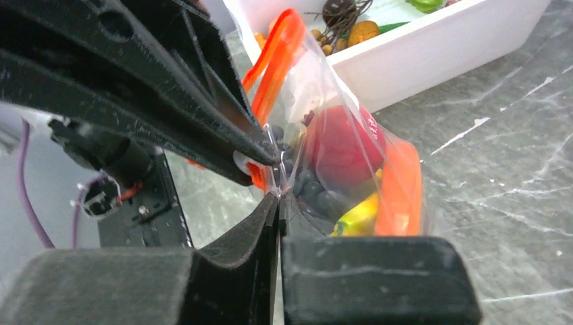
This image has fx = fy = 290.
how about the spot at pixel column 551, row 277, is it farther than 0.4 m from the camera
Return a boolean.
false

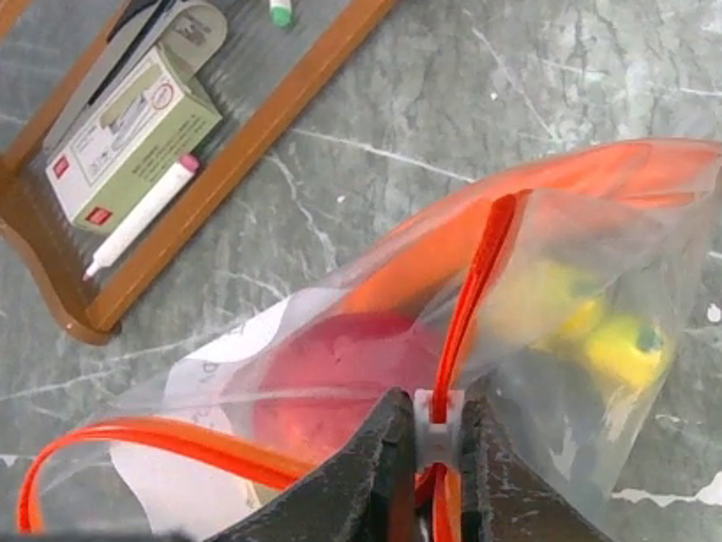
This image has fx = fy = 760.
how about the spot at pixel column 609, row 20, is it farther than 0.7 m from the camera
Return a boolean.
false

